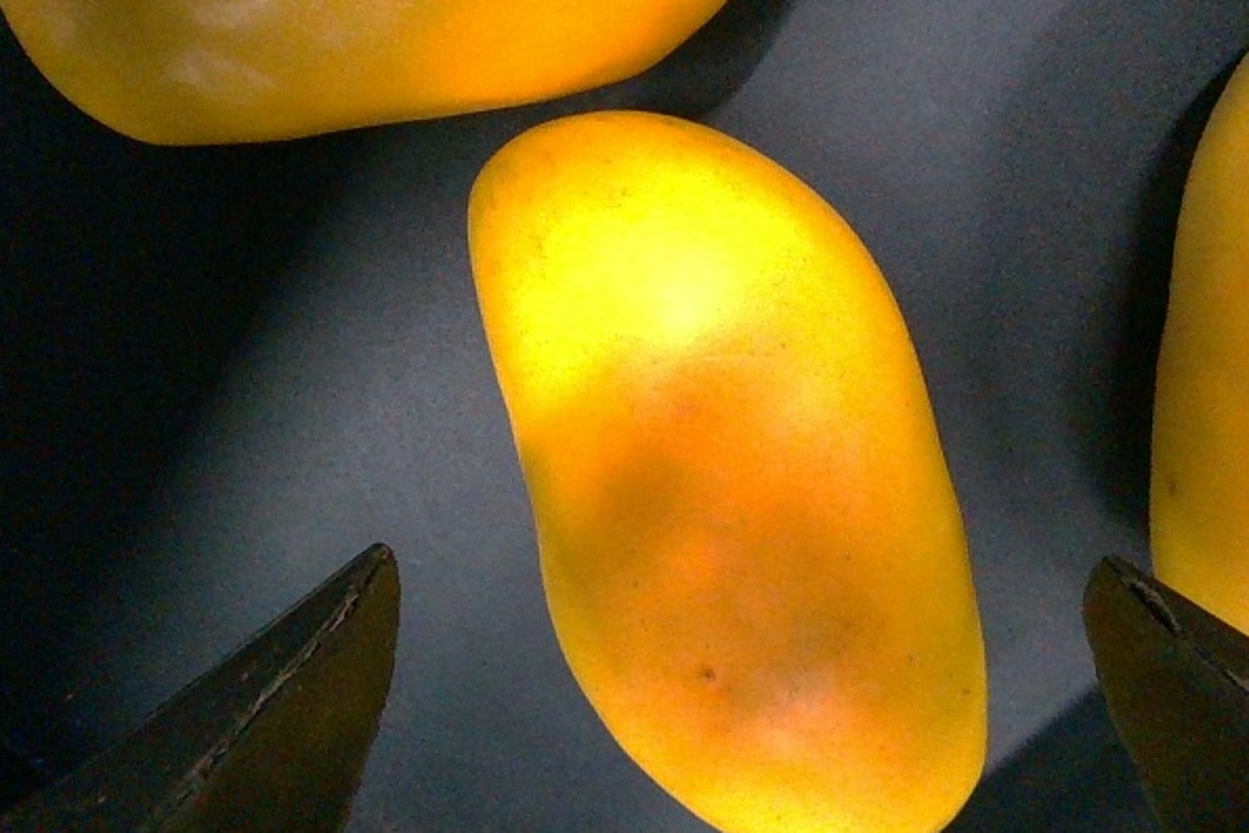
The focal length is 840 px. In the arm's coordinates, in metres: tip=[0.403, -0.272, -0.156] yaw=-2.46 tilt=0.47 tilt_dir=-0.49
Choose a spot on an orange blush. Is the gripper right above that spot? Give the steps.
Orange blush: at (725, 479)
Where the gripper would land: (741, 570)
Gap right in the image ~ -0.002 m
Gap up in the image ~ 0.012 m
Image right, in the arm's axes = (cos(yaw), sin(yaw)) = (cos(-2.46), sin(-2.46)) = (-0.777, -0.630)
Image up, in the arm's axes = (-sin(yaw), cos(yaw)) = (0.630, -0.777)
Move = gap right * image right + gap up * image up = -0.002 * (-0.777, -0.630) + 0.012 * (0.630, -0.777) = (0.009, -0.008) m
New position = tip + move = (0.403, -0.272) + (0.009, -0.008) = (0.412, -0.280) m
Distance to move = sqrt(0.009**2 + (-0.008)**2) = 0.012 m
Lined up (within 0.02 m)? 0.012 < 0.02, so yes
